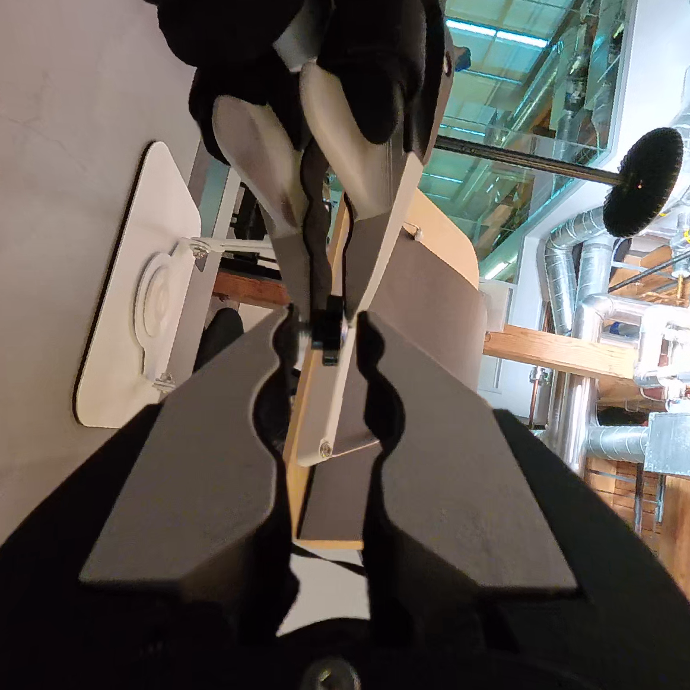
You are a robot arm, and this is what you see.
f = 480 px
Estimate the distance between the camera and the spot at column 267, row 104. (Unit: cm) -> 17.3
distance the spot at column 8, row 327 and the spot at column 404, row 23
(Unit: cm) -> 22.9
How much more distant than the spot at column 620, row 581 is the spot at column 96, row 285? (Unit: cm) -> 25.6
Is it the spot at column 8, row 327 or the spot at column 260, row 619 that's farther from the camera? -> spot at column 260, row 619
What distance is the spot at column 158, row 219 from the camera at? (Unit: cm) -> 39.6
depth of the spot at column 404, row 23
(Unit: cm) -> 15.1
